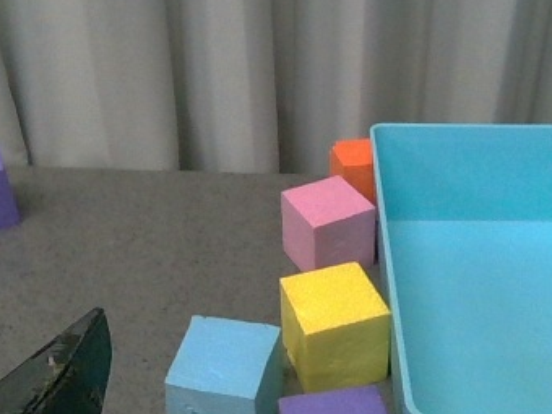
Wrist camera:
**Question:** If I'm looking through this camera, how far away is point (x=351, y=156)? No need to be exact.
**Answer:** 23 inches

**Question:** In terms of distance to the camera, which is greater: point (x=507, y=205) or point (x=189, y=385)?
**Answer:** Point (x=507, y=205)

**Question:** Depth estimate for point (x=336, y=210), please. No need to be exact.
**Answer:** 21 inches

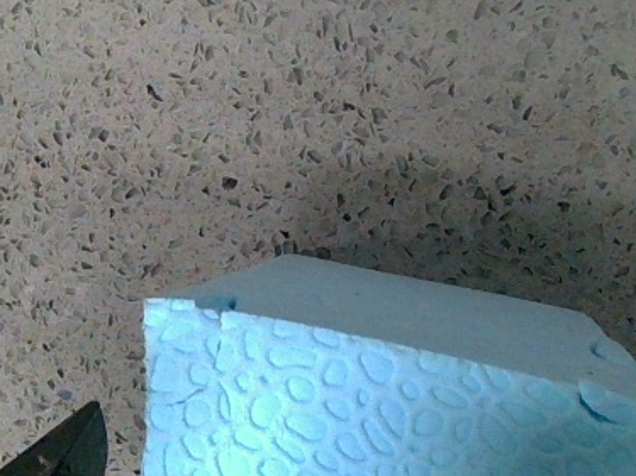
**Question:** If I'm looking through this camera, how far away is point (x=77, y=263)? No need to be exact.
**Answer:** 6 inches

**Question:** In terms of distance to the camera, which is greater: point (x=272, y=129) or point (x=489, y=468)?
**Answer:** Point (x=272, y=129)

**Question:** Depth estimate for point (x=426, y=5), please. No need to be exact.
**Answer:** 5 inches

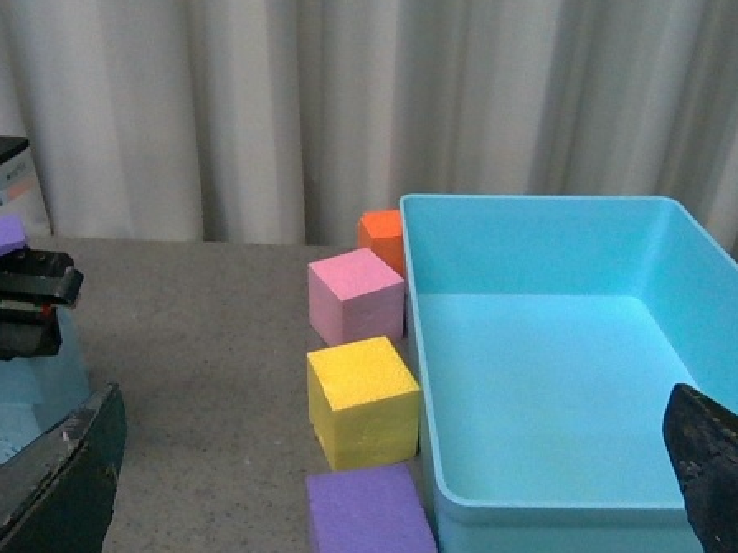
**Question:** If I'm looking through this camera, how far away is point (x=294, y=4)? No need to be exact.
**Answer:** 23 inches

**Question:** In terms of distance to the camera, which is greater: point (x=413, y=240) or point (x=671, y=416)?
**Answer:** Point (x=413, y=240)

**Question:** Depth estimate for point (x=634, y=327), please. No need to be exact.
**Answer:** 23 inches

